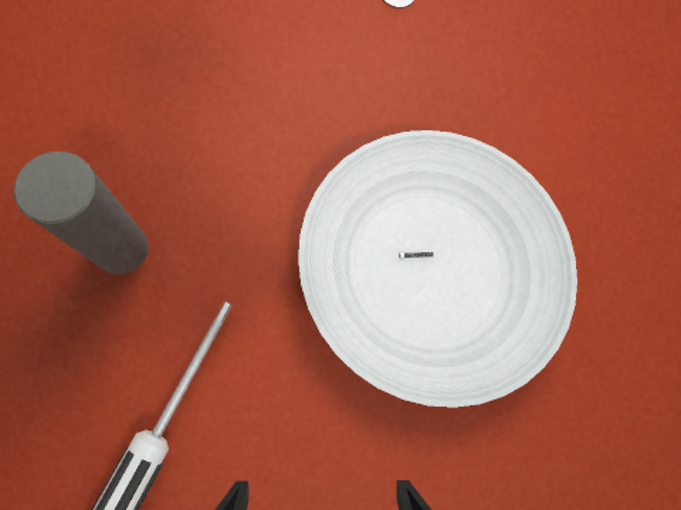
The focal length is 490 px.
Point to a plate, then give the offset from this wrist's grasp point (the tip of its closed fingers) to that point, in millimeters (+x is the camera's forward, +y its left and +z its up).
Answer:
(450, 298), offset (139, -67, 44)

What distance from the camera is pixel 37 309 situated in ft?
0.826

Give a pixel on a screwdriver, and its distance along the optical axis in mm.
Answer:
(151, 445), 227 mm

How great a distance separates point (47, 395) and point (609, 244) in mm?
328

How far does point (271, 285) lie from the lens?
273 mm

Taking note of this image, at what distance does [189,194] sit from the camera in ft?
0.917

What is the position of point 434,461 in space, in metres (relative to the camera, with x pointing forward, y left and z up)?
(0.262, -0.049, -0.108)

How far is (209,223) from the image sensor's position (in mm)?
277

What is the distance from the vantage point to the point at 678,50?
1.167 ft

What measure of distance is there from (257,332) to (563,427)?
6.88 inches

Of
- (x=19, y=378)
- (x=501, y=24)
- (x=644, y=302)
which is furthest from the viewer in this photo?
(x=501, y=24)

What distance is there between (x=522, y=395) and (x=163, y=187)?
0.233 meters

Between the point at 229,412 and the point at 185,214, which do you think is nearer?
the point at 229,412

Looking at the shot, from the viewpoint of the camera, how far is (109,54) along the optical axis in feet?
0.967

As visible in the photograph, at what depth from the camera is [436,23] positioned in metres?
0.334

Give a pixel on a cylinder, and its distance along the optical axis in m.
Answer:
(80, 211), 0.180 m

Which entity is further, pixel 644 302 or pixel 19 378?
pixel 644 302

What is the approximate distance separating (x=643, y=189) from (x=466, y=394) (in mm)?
184

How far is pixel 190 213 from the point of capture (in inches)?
10.90

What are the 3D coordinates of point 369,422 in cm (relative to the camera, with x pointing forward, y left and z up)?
(26.2, -1.5, -8.9)

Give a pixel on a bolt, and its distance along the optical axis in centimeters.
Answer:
[414, 255], 28.2 centimeters
